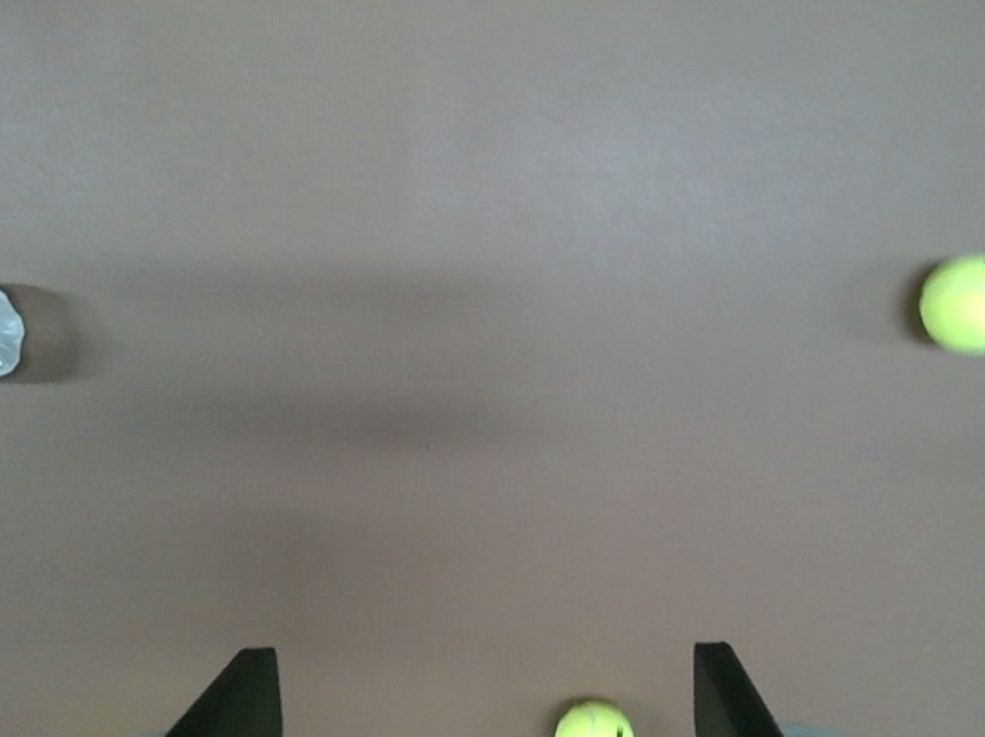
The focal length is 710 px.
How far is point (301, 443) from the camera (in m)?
0.550
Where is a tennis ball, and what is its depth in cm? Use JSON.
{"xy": [976, 299], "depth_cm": 47.1}
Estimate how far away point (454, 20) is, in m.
0.478
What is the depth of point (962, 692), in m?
0.609
